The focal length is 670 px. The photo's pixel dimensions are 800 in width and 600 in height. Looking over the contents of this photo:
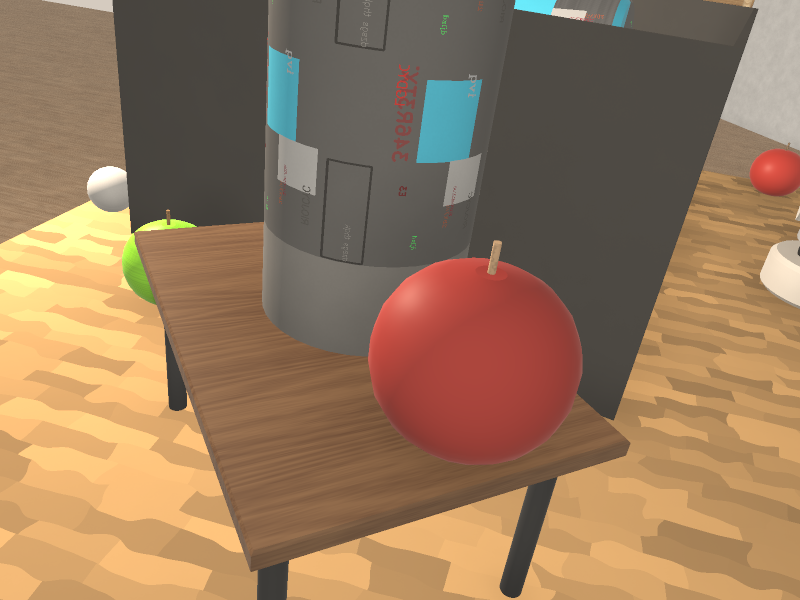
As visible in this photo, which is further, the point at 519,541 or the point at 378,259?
the point at 519,541

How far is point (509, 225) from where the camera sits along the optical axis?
0.39 m

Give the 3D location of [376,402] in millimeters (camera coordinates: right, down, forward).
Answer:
(-8, 37, 240)

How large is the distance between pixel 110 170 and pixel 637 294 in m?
0.45

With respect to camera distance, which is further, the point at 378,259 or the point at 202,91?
the point at 202,91

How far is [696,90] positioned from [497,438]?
0.23m

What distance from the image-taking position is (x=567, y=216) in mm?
376

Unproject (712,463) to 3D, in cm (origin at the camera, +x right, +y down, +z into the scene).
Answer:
(18.3, 9.5, 38.9)

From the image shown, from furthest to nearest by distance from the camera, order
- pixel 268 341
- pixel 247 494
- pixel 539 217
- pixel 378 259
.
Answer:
pixel 539 217 → pixel 268 341 → pixel 378 259 → pixel 247 494

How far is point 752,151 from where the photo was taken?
12.955 feet

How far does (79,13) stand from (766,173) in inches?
231.49

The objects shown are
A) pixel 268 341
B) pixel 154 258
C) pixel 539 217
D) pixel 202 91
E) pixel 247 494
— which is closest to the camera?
pixel 247 494

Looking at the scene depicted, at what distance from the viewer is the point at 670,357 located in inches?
19.25

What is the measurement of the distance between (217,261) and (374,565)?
0.16m

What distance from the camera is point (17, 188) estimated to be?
218.3 cm

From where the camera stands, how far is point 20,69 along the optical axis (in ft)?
11.69

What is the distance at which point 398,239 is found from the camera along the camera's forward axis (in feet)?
0.79

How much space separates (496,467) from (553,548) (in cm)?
12.7

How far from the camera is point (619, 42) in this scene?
1.083 feet

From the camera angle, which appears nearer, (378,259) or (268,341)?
(378,259)

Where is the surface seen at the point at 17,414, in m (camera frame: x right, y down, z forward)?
(-0.204, 0.061, 0.355)

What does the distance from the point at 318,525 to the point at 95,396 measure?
239 mm

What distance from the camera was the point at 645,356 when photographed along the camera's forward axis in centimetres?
48.6
